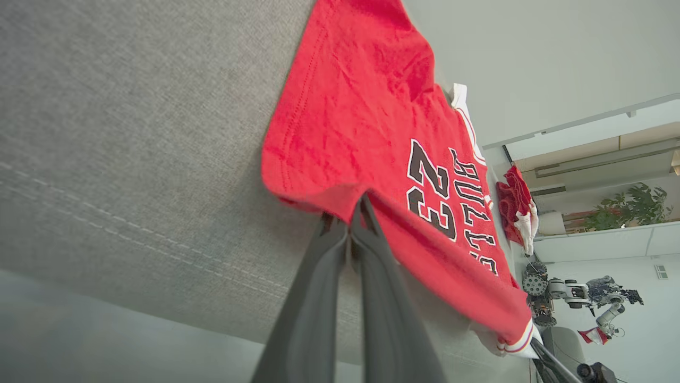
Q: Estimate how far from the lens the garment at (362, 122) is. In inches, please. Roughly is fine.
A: Around 8 in.
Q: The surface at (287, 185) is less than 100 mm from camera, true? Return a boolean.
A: False
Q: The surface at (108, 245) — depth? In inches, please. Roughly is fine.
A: Around 5 in.
